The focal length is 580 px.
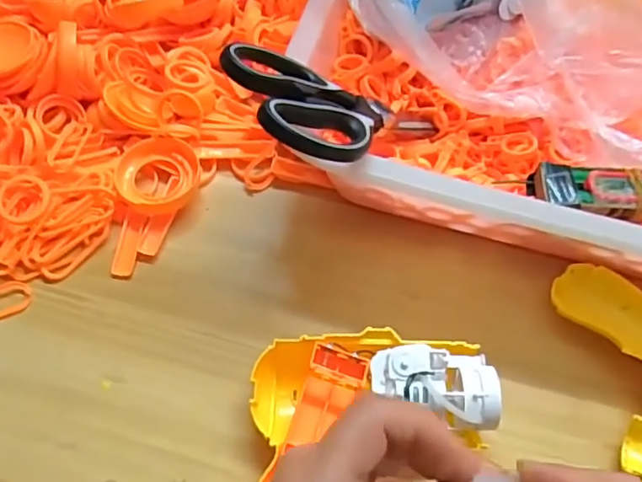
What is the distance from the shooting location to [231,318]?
37.3 centimetres

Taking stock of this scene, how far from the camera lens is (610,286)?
37.2cm

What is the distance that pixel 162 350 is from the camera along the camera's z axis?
36.7 cm

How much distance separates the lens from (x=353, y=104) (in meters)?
0.350

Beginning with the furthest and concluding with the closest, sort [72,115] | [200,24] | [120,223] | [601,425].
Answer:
[200,24] > [72,115] > [120,223] > [601,425]

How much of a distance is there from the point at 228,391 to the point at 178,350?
4.2 cm

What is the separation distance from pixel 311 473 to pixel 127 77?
353mm

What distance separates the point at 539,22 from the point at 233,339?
0.975 feet

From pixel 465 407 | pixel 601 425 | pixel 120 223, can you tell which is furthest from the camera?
pixel 120 223

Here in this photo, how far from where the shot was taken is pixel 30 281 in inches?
15.29

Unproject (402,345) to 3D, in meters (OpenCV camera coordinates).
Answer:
(0.046, 0.059, 0.330)

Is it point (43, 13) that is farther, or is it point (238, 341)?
point (43, 13)

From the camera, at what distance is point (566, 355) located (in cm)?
35.4

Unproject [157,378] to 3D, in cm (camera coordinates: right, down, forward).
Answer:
(-10.1, 8.5, 36.0)

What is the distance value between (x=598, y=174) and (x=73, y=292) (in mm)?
346

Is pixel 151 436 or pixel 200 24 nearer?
pixel 151 436

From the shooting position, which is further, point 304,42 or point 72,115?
point 72,115

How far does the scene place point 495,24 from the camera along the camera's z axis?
1.398ft

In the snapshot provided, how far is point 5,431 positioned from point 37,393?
0.086ft

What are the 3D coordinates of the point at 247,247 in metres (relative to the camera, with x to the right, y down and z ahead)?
(-0.050, 0.004, 0.396)

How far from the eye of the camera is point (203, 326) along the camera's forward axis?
37.1 cm

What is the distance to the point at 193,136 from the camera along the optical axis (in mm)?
432

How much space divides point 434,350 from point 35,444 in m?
0.238
